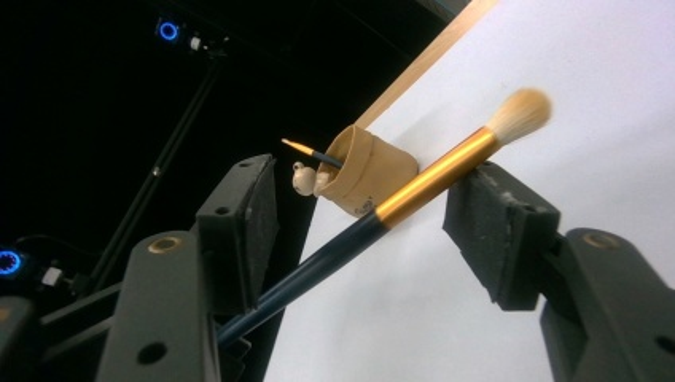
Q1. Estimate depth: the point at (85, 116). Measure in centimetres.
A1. It's roughly 107.2 centimetres from the lens.

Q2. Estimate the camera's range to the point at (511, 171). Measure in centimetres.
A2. About 22.5 centimetres from the camera.

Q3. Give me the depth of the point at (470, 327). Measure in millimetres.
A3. The point at (470, 327) sits about 203 millimetres away.

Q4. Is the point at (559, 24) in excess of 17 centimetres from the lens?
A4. Yep.

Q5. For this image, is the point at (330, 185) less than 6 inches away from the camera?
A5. Nope.

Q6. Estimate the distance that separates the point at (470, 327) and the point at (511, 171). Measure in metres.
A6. That's roughly 0.102 metres.

